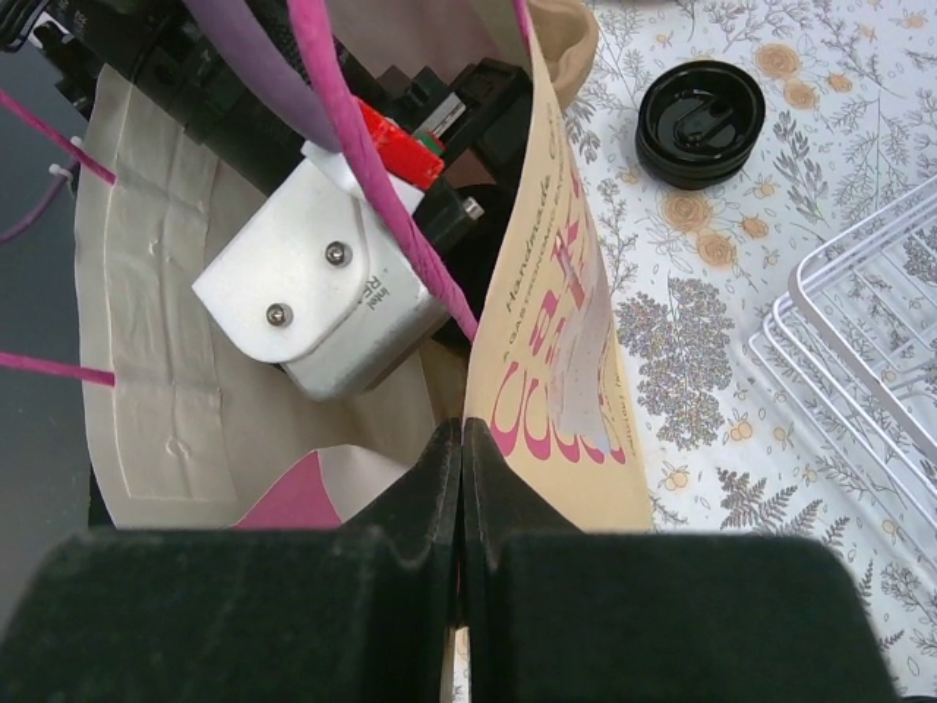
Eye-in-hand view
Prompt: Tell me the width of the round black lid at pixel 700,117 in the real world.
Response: I'd put it at 8.9 cm.

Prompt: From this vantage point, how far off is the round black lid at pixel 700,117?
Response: Depth: 44.4 cm.

